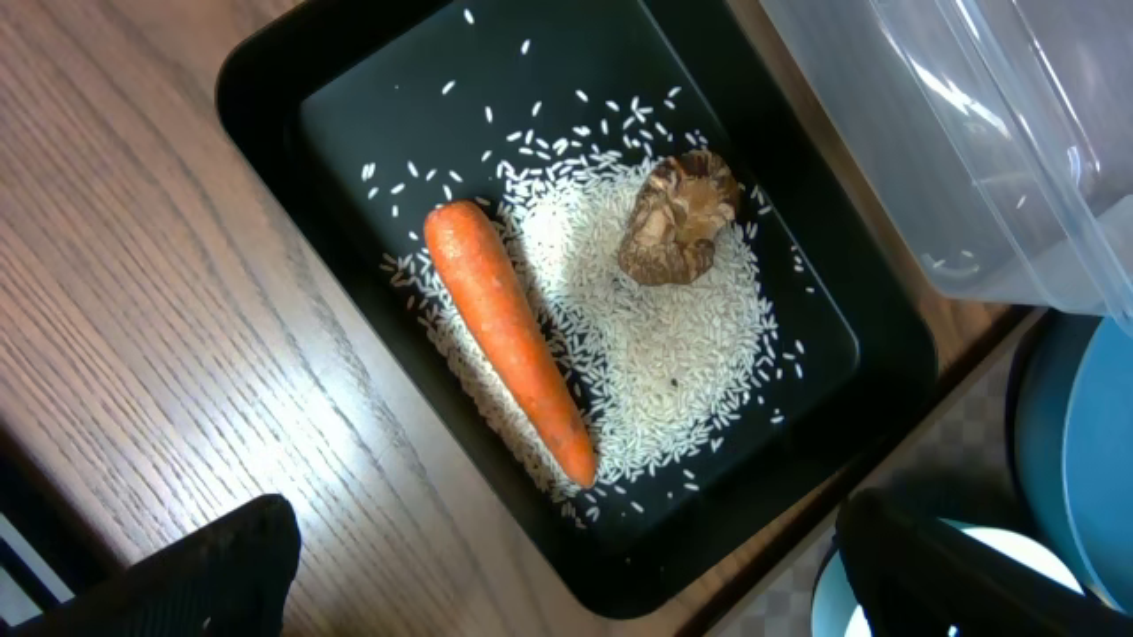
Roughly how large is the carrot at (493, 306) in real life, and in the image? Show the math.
Real size ~ 13.2 cm
Edges: (444, 208), (583, 485)
Size in pixels = sqrt((583 - 444)**2 + (485 - 208)**2) = 310 px
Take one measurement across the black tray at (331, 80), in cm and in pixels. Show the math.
Real size ~ 19.4 cm
Edges: (400, 360), (777, 93)
Size in pixels = sqrt((777 - 400)**2 + (360 - 93)**2) = 462 px
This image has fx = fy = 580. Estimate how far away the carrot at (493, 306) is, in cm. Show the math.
Depth = focal length * real size / size in pixels = 580 * 13.2 / 310 = 24.7 cm
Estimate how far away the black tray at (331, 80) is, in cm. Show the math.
Depth = focal length * real size / size in pixels = 580 * 19.4 / 462 = 24.4 cm
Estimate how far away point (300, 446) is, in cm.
25.3
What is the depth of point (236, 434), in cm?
24.9
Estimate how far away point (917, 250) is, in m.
0.276
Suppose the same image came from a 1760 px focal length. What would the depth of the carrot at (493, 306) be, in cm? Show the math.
Depth = focal length * real size / size in pixels = 1760 * 13.2 / 310 = 74.9 cm
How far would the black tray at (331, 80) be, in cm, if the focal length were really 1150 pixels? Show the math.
Depth = focal length * real size / size in pixels = 1150 * 19.4 / 462 = 48.3 cm
